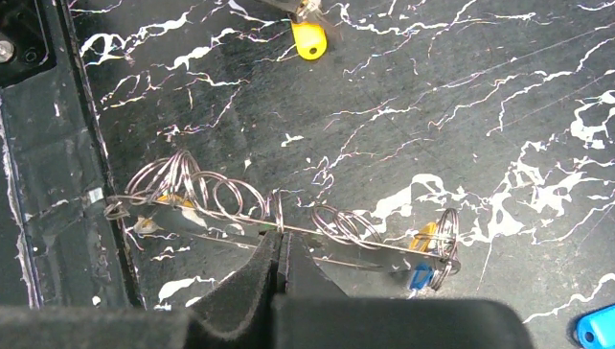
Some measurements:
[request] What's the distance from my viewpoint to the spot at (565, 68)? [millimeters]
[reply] 288 millimeters from the camera.
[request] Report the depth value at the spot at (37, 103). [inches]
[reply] Its depth is about 12.7 inches.
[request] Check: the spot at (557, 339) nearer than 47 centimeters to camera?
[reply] yes
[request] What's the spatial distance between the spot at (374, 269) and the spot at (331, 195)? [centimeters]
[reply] Looks like 5.6 centimeters.
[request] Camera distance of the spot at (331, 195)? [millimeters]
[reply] About 281 millimeters from the camera.
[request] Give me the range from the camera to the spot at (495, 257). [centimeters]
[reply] About 26.1 centimeters from the camera.
